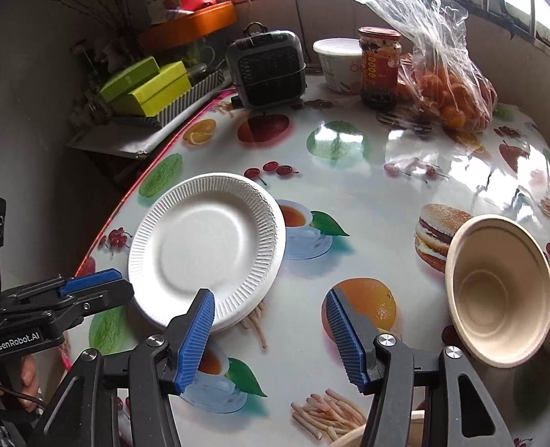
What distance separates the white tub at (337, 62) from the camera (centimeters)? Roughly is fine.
About 33 centimetres.

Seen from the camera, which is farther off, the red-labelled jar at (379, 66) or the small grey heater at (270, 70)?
The small grey heater.

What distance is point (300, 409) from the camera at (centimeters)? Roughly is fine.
About 15 centimetres.

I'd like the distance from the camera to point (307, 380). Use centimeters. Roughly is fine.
About 16 centimetres.

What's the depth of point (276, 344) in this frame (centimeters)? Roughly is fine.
About 18 centimetres.

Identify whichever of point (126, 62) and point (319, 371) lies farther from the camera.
Point (126, 62).

